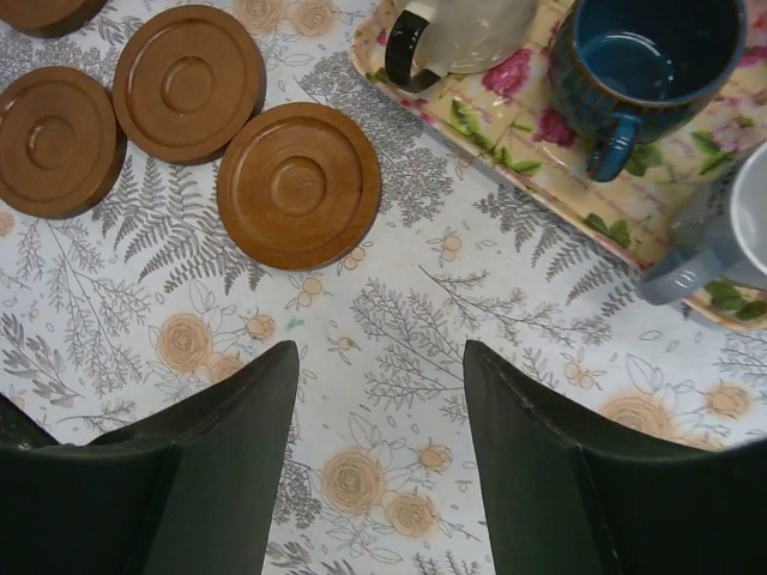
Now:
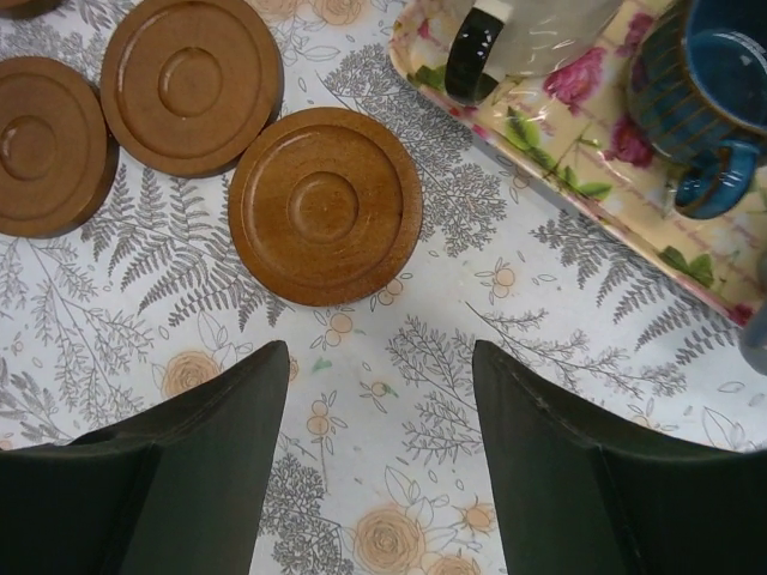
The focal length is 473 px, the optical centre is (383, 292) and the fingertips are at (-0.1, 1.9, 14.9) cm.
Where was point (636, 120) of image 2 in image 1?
[556, 106]
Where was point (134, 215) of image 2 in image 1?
[138, 197]
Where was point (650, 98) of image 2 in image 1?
[564, 88]
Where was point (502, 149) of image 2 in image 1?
[447, 133]
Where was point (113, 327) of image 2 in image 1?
[116, 294]
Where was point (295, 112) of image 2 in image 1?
[273, 107]
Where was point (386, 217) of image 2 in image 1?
[349, 193]
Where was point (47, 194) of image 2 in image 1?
[64, 180]
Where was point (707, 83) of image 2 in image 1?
[613, 75]
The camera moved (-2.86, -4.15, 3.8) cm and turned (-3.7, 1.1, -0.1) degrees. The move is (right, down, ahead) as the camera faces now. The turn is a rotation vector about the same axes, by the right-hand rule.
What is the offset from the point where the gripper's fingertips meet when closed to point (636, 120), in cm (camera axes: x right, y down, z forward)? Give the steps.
Same point in image 1: (556, 106)
Lens distortion: small
Without the rotation = (556, 106) rotated by (3.7, -1.1, 0.1) degrees = (551, 72)
Disparity in x = 551 − 636 = -85 px
Pixels from centre = 551 − 383 = 168 px
Depth = (focal length × move right − pixels from centre × move ahead) / disparity = (473 × (-2.86) − 168 × 3.8) / (-85) = (-1352.78 − 638.4) / (-85) = -1991.18 / (-85) = 23.4 cm
Right of the camera ≈ 12.7 cm
Down from the camera ≈ -8.7 cm
From the fingertips = (right, down, depth) − fingertips = (12.7, -8.7, 23.4) − (-0.1, 1.9, 14.9) = (12.8, -10.6, 8.5) cm
Between the fingers? no
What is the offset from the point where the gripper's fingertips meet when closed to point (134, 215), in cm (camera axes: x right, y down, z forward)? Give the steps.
Same point in image 1: (138, 197)
Lens distortion: small
Without the rotation = (138, 197) rotated by (3.7, -1.1, 0.1) degrees = (123, 163)
Disparity in y = 163 − 215 = -52 px
Pixels from centre = 163 − 292 = -129 px
Depth = (focal length × move down − pixels from centre × move ahead) / disparity = (473 × (-4.15) − (-129) × 3.8) / (-52) = (-1962.95 − (-490.2)) / (-52) = -1472.75 / (-52) = 28.3 cm
Right of the camera ≈ -15.1 cm
Down from the camera ≈ -4.7 cm
From the fingertips = (right, down, depth) − fingertips = (-15.1, -4.7, 28.3) − (-0.1, 1.9, 14.9) = (-15.0, -6.6, 13.4) cm
Between the fingers? no
